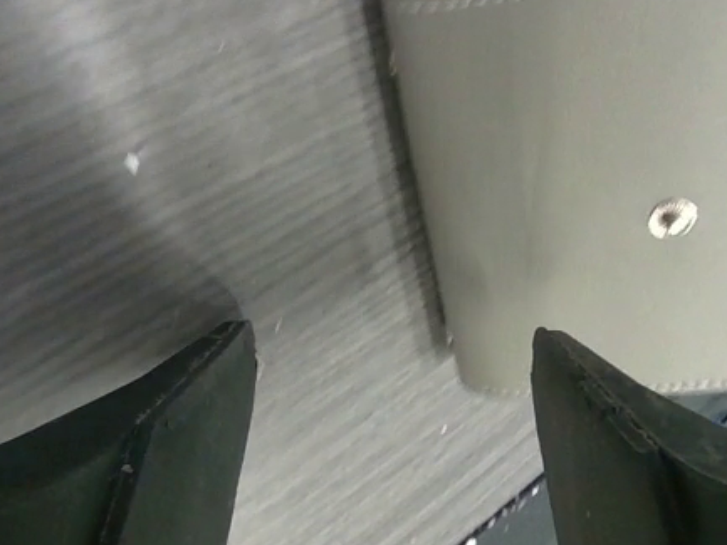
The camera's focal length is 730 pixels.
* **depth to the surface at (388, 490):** 8.2 inches
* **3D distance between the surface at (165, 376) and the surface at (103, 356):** 1.1 inches
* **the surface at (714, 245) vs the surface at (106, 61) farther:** the surface at (714, 245)
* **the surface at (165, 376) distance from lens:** 4.5 inches
